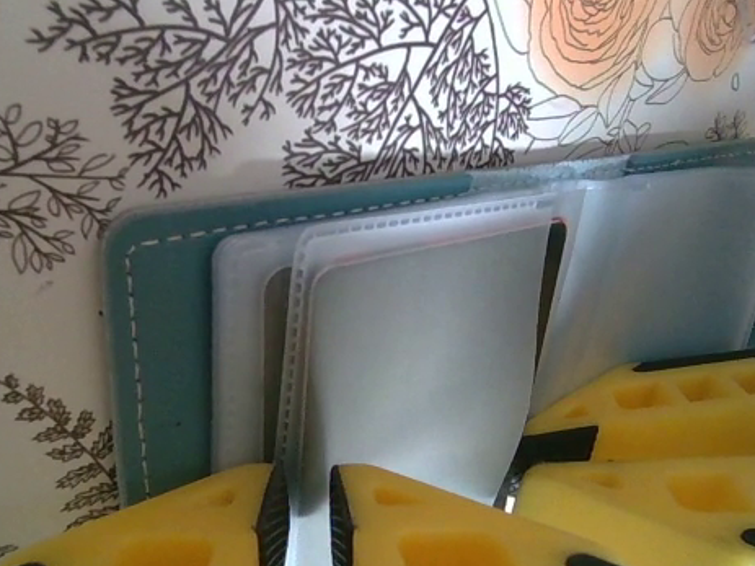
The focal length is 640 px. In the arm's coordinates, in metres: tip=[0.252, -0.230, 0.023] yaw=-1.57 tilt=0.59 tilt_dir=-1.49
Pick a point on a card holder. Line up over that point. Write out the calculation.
Card holder: at (160, 358)
Where the gripper would land: (287, 470)
Gap right in the picture ≈ -0.016 m
Gap up in the picture ≈ 0.024 m
Picture right, in the arm's axes = (cos(yaw), sin(yaw)) = (cos(-1.57), sin(-1.57)) = (0.001, -1.000)
Picture up, in the arm's axes = (-sin(yaw), cos(yaw)) = (1.000, 0.001)
Move = gap right · picture right + gap up · picture up = -0.016 · (0.001, -1.000) + 0.024 · (1.000, 0.001) = (0.024, 0.016) m
Target = tip + move = (0.252, -0.230) + (0.024, 0.016) = (0.276, -0.214) m
Length of the move = √(0.024² + 0.016²) = 0.029 m
Lined up before the move (within 0.02 m)? 0.029 ≥ 0.02, so no
